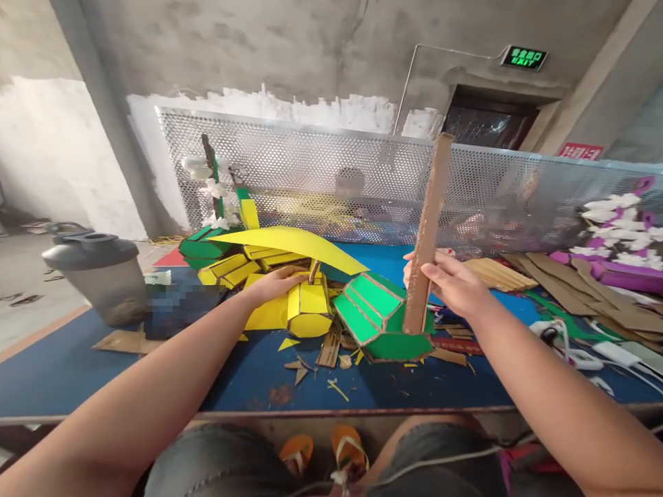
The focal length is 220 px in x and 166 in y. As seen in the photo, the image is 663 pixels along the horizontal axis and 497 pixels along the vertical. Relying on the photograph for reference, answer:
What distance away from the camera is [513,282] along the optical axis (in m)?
0.62

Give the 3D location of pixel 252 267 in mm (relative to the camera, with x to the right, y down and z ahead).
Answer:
(-206, 67, 594)

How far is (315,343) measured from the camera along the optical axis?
390 mm

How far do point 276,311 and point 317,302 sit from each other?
108mm

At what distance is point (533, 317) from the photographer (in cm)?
48.3

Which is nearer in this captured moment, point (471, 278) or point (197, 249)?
point (471, 278)

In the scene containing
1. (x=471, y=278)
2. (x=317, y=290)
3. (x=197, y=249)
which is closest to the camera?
(x=471, y=278)

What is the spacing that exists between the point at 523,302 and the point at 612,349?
178 mm

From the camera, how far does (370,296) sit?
39.9 centimetres

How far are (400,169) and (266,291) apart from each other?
610mm

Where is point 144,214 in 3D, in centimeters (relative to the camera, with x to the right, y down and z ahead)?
(-194.5, -47.4, 245.7)

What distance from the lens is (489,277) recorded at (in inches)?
24.73

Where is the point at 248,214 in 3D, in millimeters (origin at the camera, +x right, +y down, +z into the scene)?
(-238, -131, 653)

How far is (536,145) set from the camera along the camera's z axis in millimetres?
1895

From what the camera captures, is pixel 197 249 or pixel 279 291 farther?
pixel 197 249

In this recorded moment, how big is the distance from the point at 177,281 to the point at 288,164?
1.694 feet

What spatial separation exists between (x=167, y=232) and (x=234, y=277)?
9.148 ft

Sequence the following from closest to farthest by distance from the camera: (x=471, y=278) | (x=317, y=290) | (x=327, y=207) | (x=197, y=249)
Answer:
(x=471, y=278) → (x=317, y=290) → (x=197, y=249) → (x=327, y=207)

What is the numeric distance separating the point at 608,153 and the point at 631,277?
2.28 meters

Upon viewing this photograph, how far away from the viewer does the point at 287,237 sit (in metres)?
0.60

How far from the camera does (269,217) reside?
74.7 cm

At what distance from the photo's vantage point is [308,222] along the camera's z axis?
2.495ft
